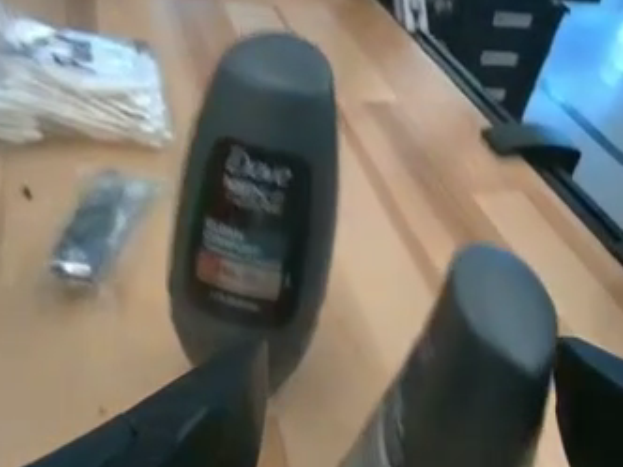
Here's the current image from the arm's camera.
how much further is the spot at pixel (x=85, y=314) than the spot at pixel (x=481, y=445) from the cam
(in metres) 0.133 metres
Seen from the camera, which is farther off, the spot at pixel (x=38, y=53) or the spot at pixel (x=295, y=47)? The spot at pixel (x=38, y=53)
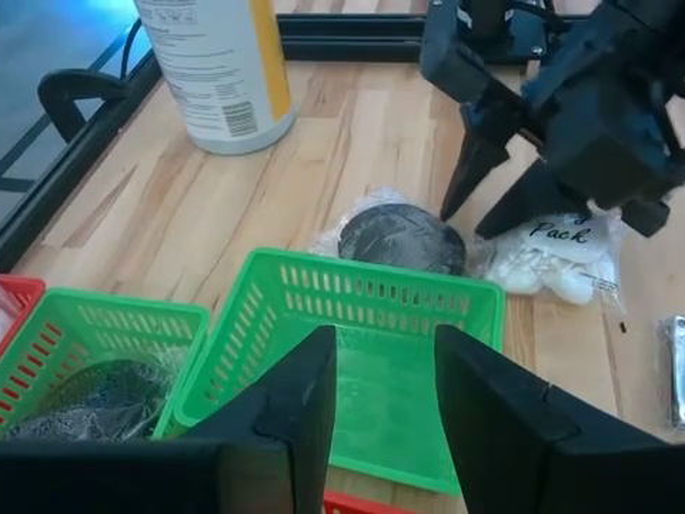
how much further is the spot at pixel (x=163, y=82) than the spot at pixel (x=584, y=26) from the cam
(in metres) 0.284 metres
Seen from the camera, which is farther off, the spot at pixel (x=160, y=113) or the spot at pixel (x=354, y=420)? The spot at pixel (x=160, y=113)
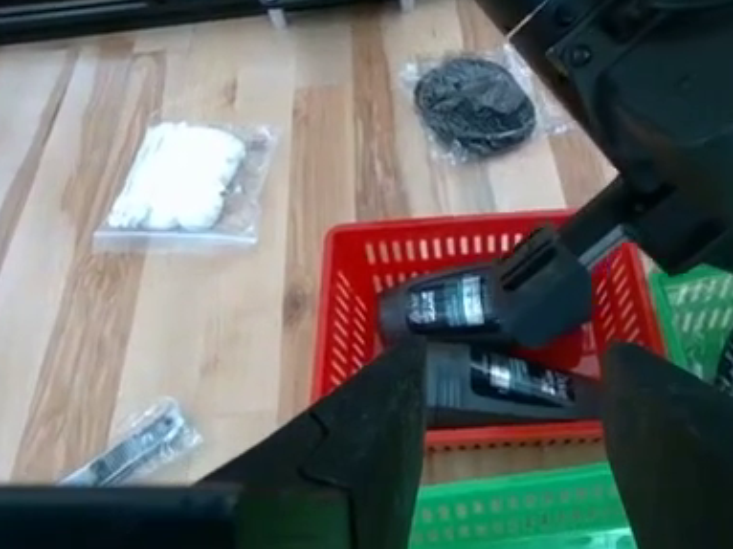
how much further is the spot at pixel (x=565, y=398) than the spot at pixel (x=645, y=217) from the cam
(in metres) 0.088 metres
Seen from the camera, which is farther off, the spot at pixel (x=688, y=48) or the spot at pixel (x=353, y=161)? The spot at pixel (x=353, y=161)
